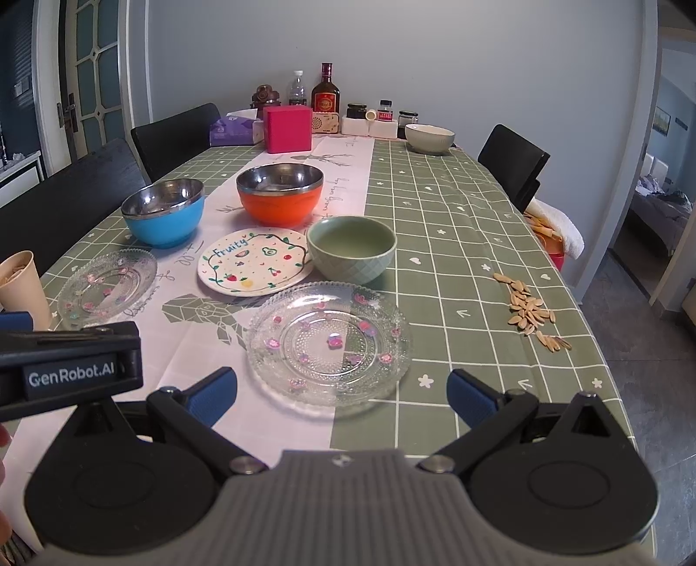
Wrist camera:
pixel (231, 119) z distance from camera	83.4 centimetres
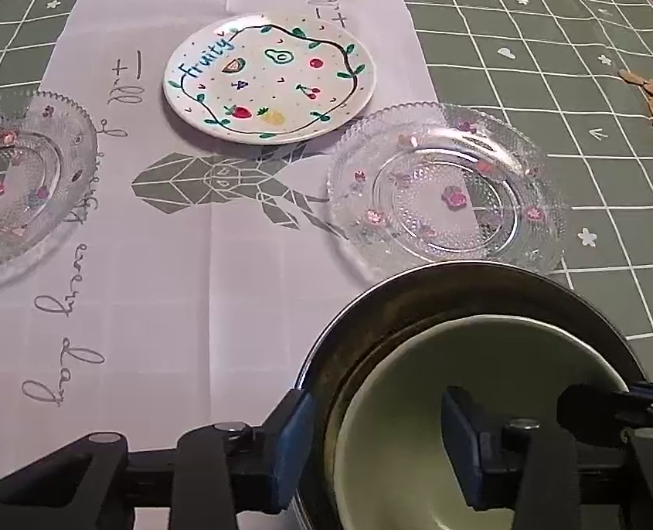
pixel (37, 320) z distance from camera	28.6 centimetres
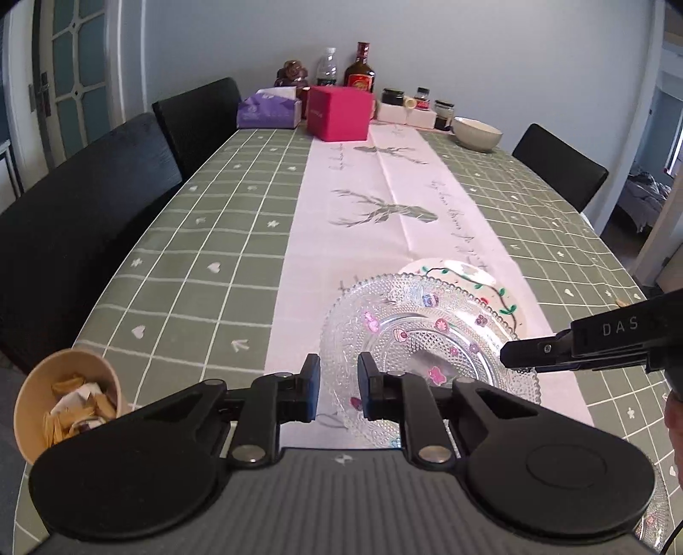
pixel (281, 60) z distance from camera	82.6 centimetres
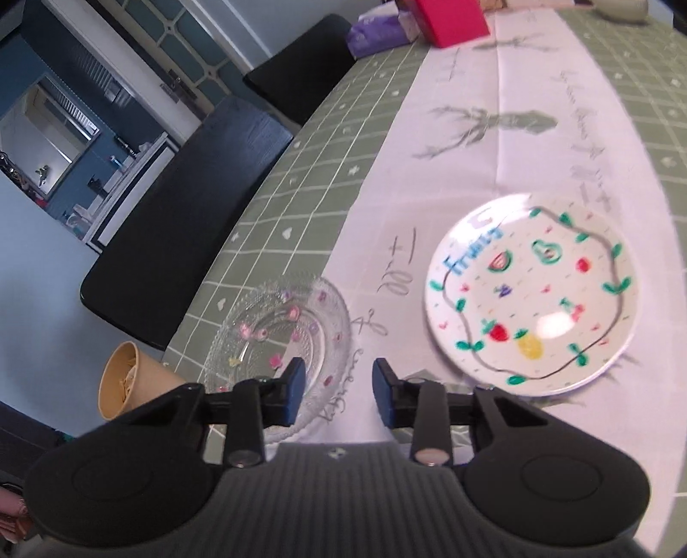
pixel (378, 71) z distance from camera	51.8 centimetres
